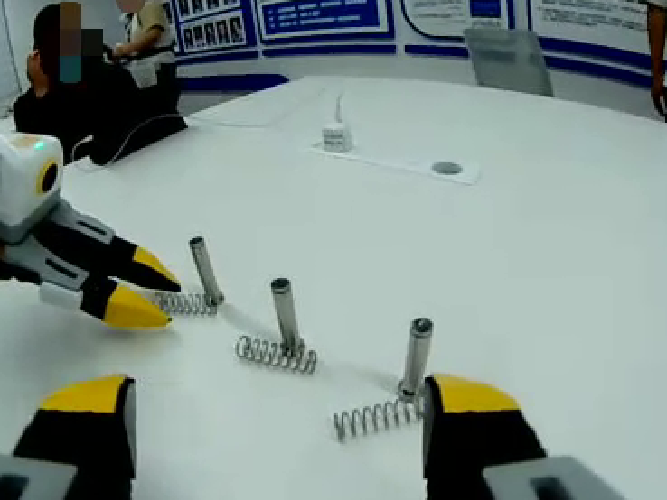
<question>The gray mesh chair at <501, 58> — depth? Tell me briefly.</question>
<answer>Looks like 117.0 cm.</answer>
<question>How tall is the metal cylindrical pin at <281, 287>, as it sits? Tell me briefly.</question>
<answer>I'd say 5.6 cm.</answer>
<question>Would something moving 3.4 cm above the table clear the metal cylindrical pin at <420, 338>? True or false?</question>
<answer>false</answer>
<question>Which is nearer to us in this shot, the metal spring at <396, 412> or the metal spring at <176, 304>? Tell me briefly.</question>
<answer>I'd say the metal spring at <396, 412>.</answer>
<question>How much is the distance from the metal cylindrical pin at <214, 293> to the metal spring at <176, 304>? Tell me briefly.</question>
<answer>I'd say 3.5 cm.</answer>
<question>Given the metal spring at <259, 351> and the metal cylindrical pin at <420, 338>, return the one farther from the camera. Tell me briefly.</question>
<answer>My answer is the metal spring.</answer>
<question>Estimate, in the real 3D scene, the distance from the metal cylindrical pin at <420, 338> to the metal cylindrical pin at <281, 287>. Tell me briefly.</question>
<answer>~8.7 cm</answer>
